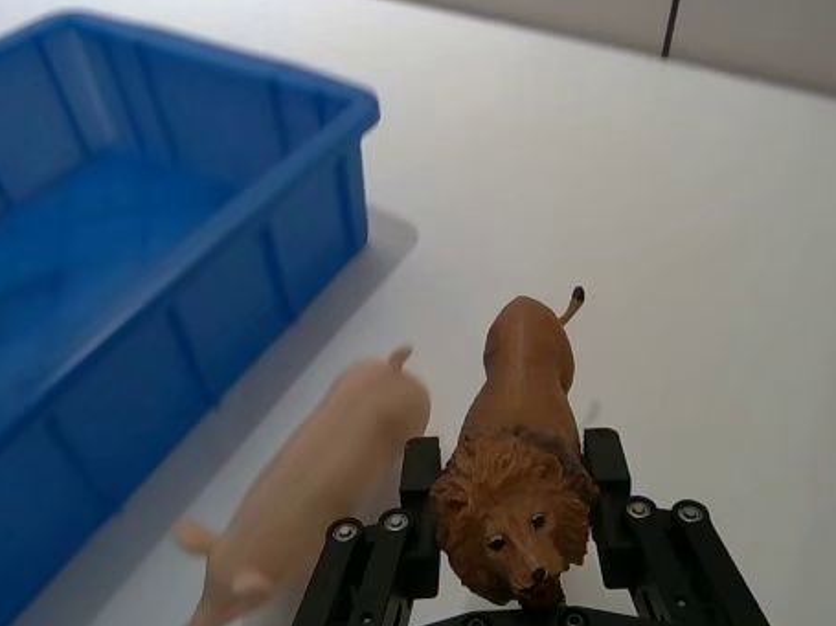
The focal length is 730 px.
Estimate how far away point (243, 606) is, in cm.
18.0
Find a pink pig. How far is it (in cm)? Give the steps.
Position in the image: (337, 459)
Edges: (204, 585), (421, 384)
Size in pixels = √((421 - 204)² + (585 - 384)²) = 296 px
Physical size ≈ 7.9 cm
Distance from the camera = focal length × physical size / size in pixels = 730 × 7.9 / 296 = 19.5 cm
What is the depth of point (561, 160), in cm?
39.0
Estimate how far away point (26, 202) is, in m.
0.340
